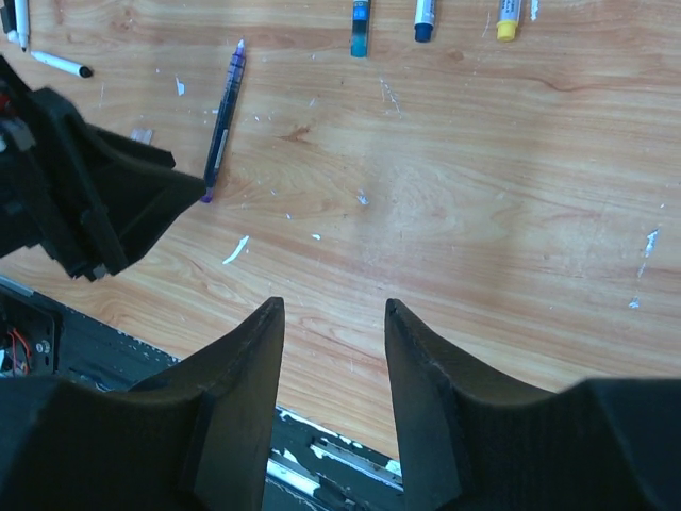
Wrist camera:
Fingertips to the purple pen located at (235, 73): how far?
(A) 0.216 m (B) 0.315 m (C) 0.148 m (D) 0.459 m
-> A
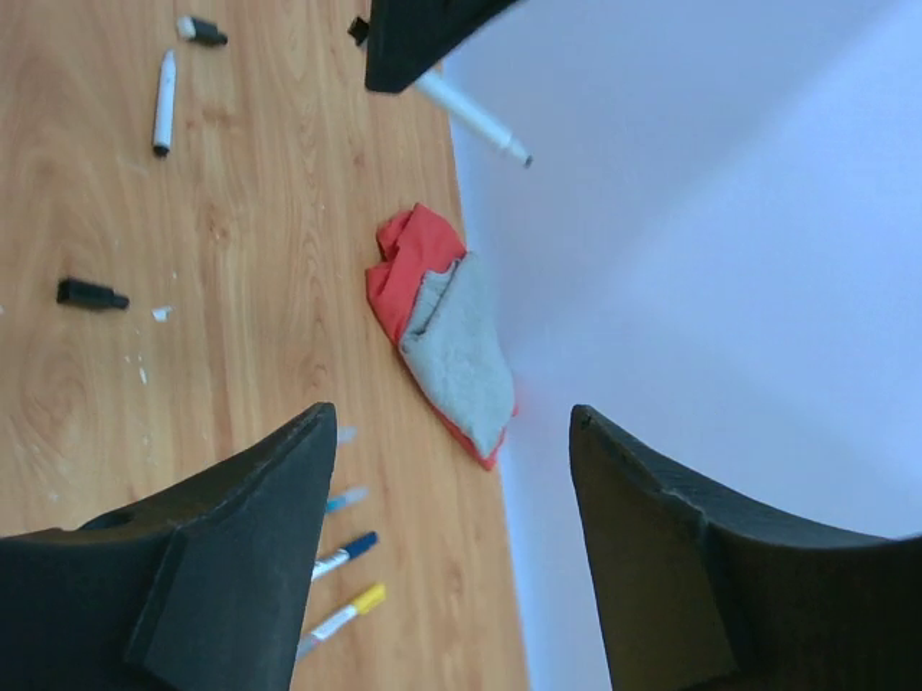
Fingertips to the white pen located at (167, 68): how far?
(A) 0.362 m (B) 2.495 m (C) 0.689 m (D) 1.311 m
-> A
